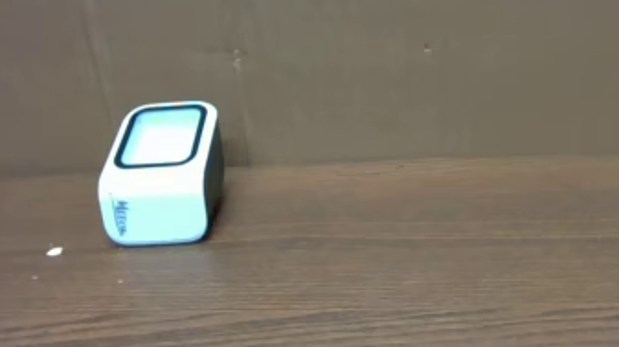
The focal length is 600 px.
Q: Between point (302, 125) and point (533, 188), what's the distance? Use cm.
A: 24.6 cm.
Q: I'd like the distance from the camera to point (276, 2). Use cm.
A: 59.2 cm.
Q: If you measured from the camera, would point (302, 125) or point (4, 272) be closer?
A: Point (4, 272).
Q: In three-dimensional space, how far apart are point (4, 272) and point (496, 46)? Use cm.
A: 48.6 cm.
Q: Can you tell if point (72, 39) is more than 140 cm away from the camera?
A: Nope.
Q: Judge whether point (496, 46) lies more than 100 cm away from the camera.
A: Nope.
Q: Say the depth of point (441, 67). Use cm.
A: 59.2 cm.
